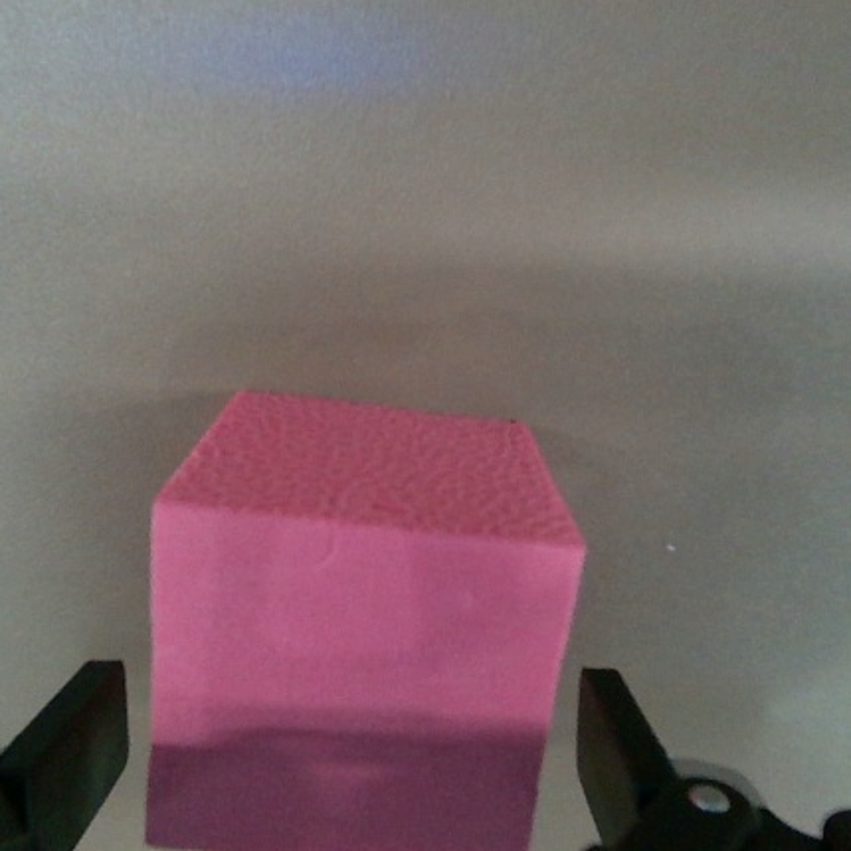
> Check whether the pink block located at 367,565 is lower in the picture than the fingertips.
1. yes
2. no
2
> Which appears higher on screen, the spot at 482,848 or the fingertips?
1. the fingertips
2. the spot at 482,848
1
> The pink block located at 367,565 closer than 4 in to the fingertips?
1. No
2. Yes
2
